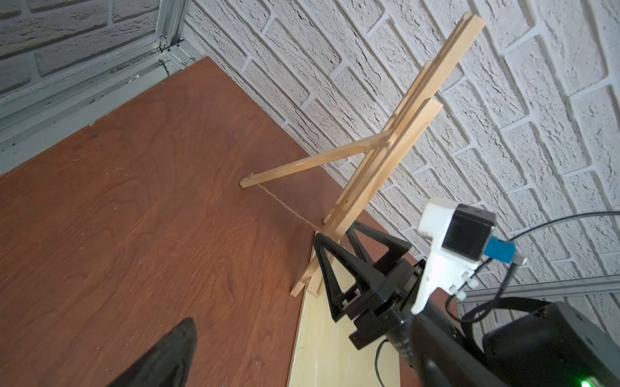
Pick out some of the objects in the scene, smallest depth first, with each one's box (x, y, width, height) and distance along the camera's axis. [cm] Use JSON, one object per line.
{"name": "light wooden board", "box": [292, 98, 151, 198], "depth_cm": 22.8}
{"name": "light wooden board", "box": [287, 261, 113, 126], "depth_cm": 38.8}

